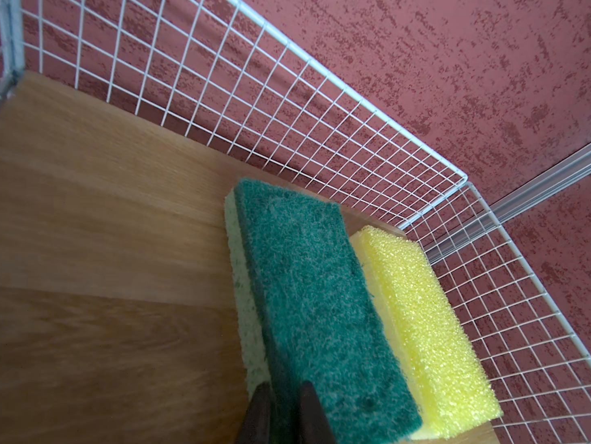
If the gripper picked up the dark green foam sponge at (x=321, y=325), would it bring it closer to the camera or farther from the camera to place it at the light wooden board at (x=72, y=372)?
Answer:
Closer.
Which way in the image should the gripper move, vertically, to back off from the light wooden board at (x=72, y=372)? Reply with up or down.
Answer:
Down.
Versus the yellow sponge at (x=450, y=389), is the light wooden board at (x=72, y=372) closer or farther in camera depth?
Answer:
Closer.
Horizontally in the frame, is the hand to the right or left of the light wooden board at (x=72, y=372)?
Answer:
Right.
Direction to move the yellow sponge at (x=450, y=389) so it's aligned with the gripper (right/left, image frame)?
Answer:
Left.
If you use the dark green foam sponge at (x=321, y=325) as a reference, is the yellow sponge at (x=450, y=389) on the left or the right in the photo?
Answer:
Right.
